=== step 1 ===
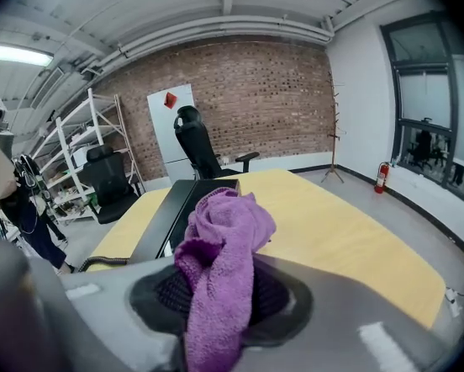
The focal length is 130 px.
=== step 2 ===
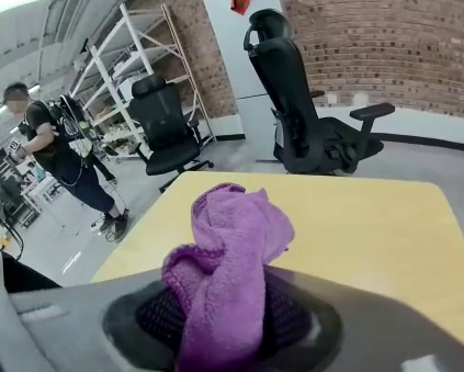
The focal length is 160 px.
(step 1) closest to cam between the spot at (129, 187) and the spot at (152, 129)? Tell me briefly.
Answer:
The spot at (129, 187) is closest.
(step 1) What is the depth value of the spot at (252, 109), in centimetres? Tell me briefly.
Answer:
The depth is 176 centimeters.
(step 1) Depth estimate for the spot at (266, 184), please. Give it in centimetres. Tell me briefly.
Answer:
It's 39 centimeters away.
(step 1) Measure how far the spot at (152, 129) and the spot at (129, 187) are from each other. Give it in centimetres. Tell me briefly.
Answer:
The distance is about 101 centimeters.
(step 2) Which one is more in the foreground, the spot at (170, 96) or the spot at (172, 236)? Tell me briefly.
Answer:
The spot at (172, 236) is closer to the camera.
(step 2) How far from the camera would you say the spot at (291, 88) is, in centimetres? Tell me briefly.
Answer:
Somewhere near 54 centimeters.
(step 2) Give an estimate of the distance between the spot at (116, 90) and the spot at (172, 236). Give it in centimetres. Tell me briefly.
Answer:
Looks like 254 centimeters.
